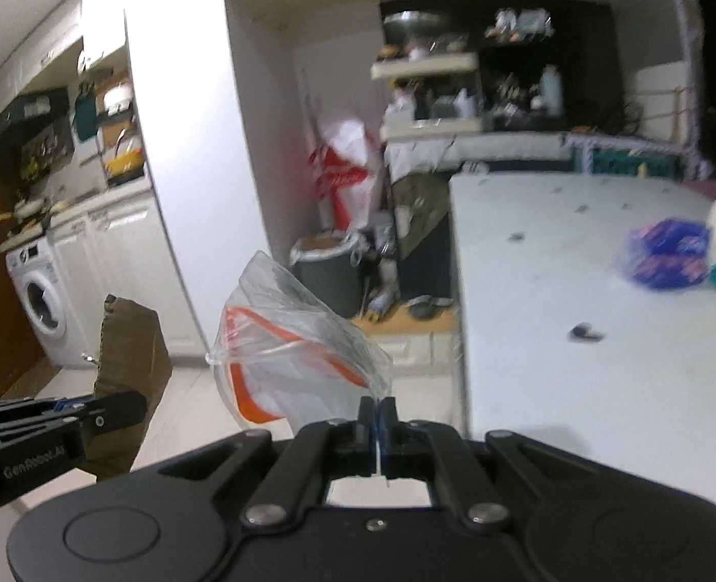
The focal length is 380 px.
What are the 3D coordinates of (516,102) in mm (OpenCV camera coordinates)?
(487, -602, 1013)

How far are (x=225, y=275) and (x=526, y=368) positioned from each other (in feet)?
4.045

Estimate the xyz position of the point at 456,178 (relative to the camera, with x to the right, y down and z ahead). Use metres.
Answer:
(0.254, -0.297, 0.941)

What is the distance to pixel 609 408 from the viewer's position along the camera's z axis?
209 mm

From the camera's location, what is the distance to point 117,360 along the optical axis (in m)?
0.191

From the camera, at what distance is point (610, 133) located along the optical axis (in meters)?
0.999

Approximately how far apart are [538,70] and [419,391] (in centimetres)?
118.0

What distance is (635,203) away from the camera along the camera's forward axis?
0.613 m

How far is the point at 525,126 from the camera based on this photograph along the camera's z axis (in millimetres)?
999

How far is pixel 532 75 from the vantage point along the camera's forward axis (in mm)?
986

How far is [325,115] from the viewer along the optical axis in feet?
4.290

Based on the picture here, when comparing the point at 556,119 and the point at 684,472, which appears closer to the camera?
the point at 684,472

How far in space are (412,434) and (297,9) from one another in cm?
163.9

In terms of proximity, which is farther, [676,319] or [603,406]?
[676,319]

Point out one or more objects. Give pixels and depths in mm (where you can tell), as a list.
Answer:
- white worktop (549,275): 398 mm
- clear plastic bag (290,339)

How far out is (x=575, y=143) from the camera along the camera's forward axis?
3.033 feet

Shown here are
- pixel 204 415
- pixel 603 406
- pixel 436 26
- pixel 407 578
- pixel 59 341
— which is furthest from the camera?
pixel 59 341

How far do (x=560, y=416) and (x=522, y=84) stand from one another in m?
1.157
